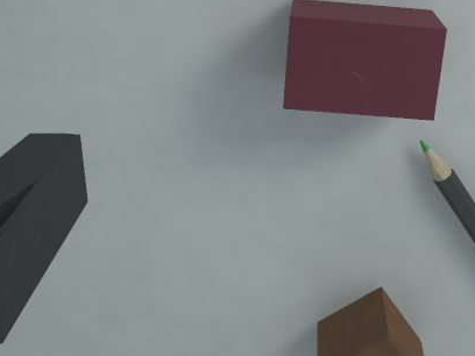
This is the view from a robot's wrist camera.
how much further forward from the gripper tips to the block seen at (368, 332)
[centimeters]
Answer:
approximately 12.2 cm
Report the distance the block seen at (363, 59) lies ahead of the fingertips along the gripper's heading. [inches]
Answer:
approximately 4.8 in
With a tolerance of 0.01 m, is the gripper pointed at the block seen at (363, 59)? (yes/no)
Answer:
no
